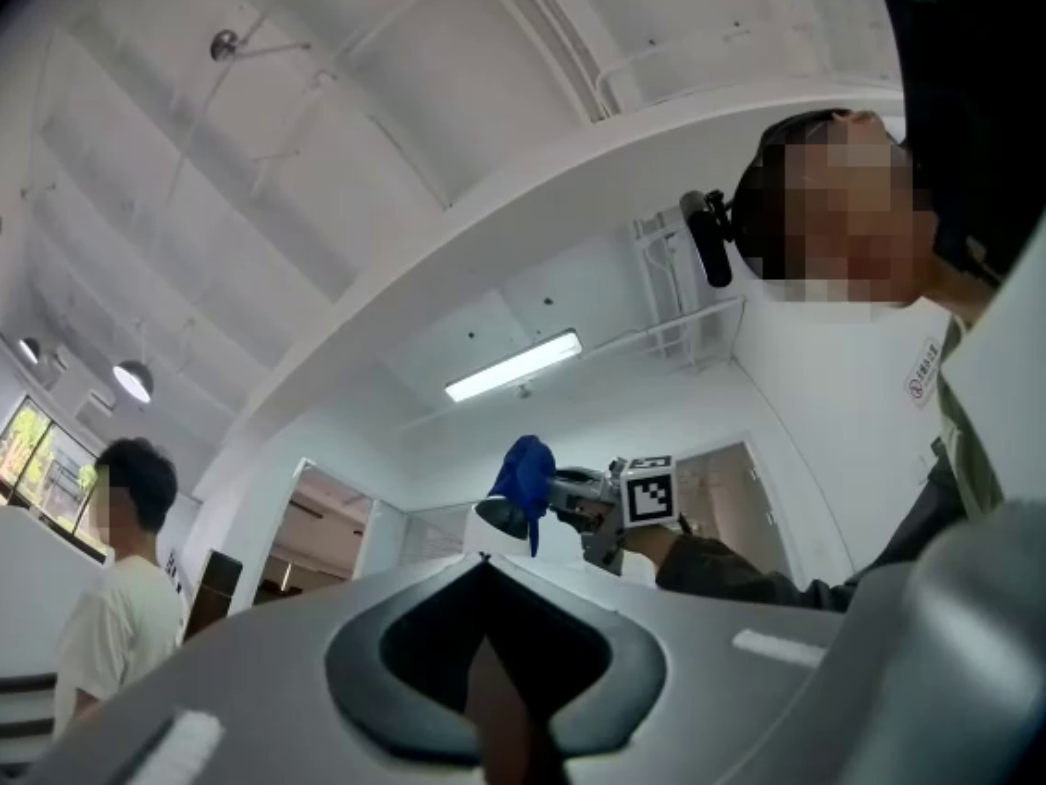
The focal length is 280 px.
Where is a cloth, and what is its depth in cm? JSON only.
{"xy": [528, 478], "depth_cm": 34.4}
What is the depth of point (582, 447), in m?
2.694
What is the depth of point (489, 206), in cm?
72.7
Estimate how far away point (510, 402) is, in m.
3.411
